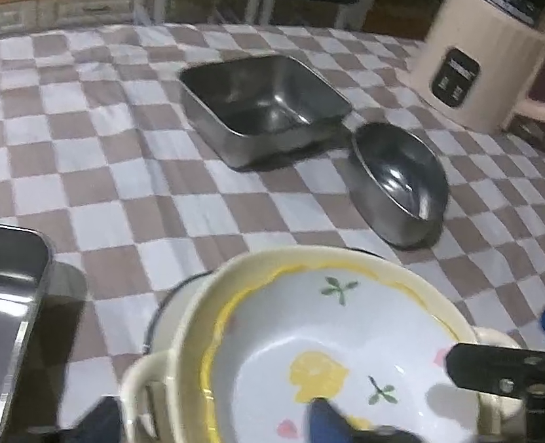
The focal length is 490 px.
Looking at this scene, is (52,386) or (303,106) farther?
(303,106)

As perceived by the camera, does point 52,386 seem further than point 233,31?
No

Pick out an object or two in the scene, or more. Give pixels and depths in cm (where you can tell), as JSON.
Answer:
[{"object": "cream electric kettle", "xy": [499, 59], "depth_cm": 49.9}, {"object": "cream two-handled bowl", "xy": [152, 364], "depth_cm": 19.7}, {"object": "oval steel bowl", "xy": [397, 183]}, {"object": "white flowered dish", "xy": [348, 341], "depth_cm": 26.7}, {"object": "larger square steel tray", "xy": [263, 105], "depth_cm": 47.1}]

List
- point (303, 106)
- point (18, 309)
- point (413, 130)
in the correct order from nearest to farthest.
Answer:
1. point (18, 309)
2. point (303, 106)
3. point (413, 130)

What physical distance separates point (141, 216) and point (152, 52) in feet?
0.776

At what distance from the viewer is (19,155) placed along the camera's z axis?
1.143 feet

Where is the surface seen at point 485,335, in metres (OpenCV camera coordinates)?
(0.125, 0.062, 0.260)

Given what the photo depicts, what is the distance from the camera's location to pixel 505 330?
0.359 m

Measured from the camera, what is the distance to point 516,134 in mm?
608

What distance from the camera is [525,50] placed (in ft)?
1.590

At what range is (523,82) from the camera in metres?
0.520

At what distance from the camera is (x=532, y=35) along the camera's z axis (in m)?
0.472

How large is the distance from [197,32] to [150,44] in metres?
0.067

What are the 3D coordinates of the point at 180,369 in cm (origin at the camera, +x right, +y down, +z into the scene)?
(-3.9, 6.3, 20.1)

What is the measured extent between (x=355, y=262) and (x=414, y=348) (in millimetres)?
59

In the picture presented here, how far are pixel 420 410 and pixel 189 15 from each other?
2.067 m

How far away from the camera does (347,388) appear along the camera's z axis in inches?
9.90

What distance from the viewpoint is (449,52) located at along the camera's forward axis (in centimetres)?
53.0
